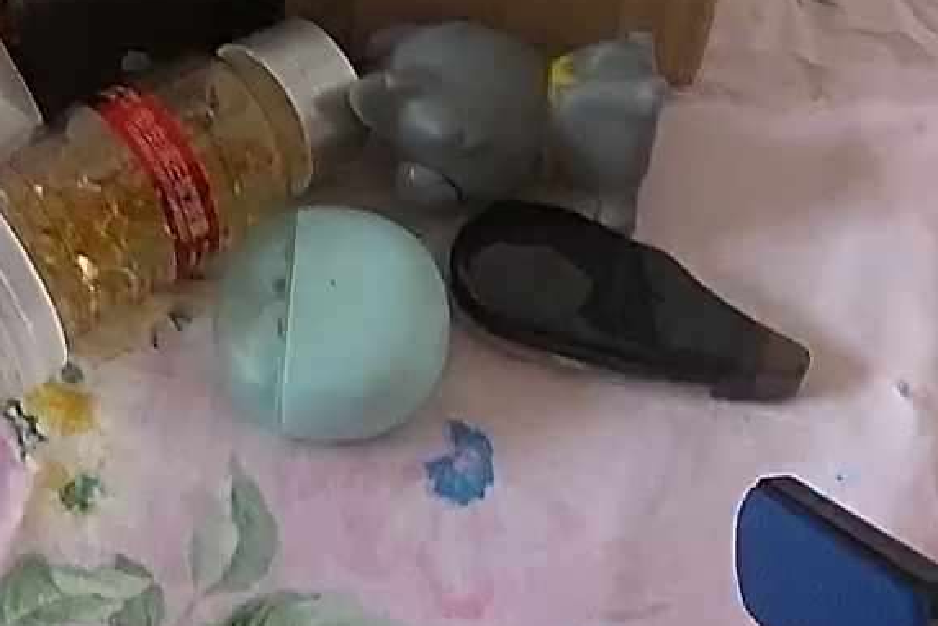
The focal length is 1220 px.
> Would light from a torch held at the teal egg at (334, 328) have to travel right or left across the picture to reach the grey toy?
Right
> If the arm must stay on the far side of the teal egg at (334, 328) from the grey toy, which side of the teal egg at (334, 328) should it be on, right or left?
Left
